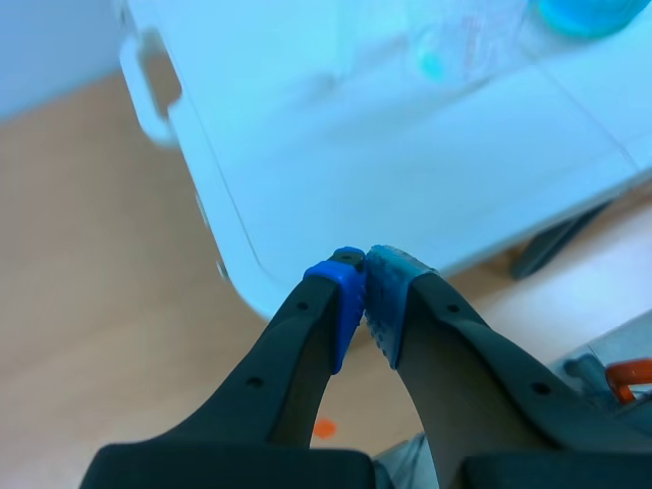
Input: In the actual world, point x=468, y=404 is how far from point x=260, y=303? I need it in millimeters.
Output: approximately 198 mm
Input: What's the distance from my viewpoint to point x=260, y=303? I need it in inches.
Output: approximately 10.3 in
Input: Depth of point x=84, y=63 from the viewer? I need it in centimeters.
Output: approximately 66.4 cm
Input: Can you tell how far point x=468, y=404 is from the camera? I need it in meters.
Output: approximately 0.076 m
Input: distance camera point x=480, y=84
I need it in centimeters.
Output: approximately 30.7 cm
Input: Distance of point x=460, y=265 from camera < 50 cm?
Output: yes
